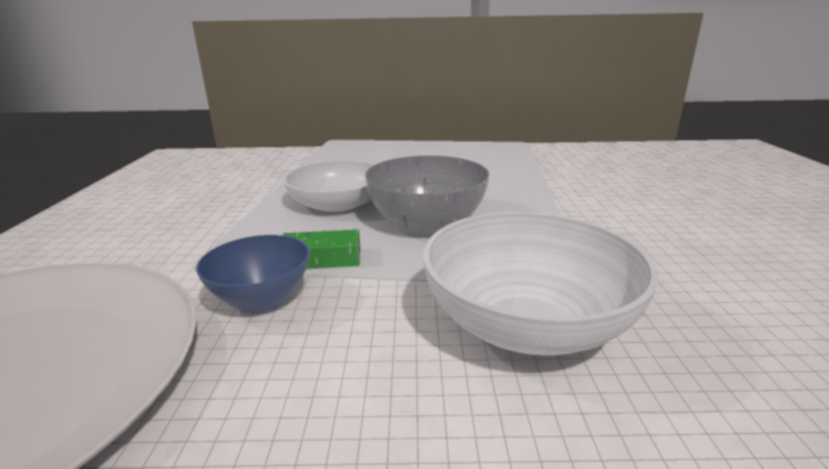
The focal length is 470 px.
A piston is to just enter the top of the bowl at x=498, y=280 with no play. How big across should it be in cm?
14.9
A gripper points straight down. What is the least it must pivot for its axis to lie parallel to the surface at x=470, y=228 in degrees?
8
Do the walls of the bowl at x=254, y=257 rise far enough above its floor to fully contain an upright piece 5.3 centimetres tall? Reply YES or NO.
NO.
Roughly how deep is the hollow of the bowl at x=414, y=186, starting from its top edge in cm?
5.6
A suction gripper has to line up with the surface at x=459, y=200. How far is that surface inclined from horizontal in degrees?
80
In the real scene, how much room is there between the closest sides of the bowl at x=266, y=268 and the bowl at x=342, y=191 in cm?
11.4
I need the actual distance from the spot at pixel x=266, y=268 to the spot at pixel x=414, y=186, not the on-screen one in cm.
21.7
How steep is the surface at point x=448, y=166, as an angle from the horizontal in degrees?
79
